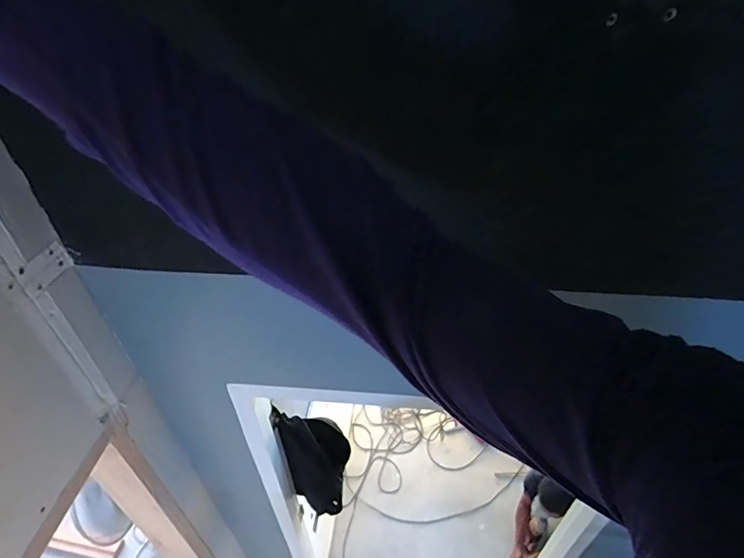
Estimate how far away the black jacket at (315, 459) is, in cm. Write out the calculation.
Edges: (271, 403), (338, 513)
Physical size ~ 35.2 cm
Size in the image = sqrt((338 - 271)**2 + (513 - 403)**2) = 129 px
Focal length ~ 430 px
Distance from the camera = focal length * physical size / size in the image = 430 * 35.2 / 129 = 117.3 cm
